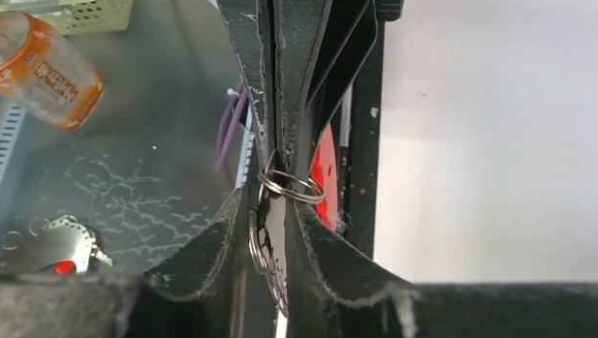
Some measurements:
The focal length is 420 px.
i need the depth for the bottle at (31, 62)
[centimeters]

43.5 cm.

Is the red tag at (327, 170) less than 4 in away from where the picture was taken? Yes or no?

No.

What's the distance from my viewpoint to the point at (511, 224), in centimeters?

45.8 cm.

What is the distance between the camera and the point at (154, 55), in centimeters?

57.5 cm.

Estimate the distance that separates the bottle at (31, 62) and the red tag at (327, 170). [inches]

15.5 in.

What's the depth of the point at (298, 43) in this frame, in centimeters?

12.4 cm.

